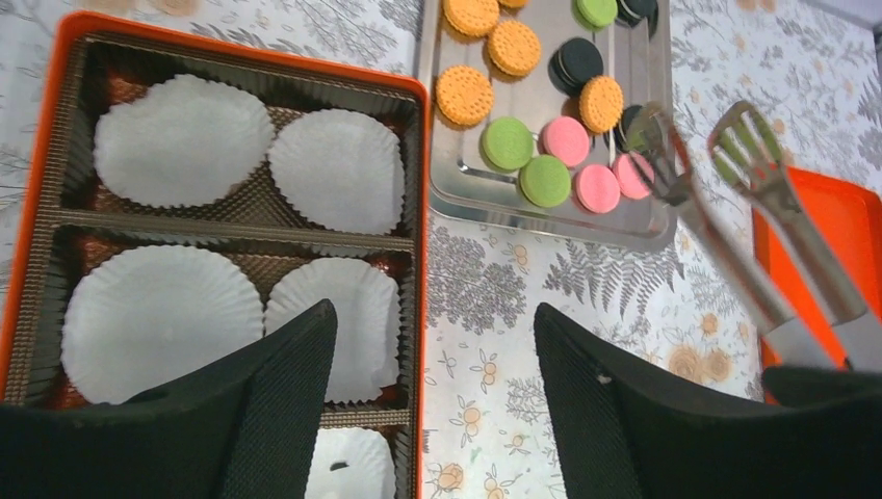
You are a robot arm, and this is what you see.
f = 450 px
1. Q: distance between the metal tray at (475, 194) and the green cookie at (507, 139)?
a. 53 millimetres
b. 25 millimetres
a
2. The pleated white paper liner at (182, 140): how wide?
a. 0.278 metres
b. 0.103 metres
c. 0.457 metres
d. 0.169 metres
b
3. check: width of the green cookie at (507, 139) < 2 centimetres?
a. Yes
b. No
b
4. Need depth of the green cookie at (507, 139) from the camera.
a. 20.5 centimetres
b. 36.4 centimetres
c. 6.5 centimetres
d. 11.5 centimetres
b
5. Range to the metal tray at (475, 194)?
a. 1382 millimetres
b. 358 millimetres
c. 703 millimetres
b
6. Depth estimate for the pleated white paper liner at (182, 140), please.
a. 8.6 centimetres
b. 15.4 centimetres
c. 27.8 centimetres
c
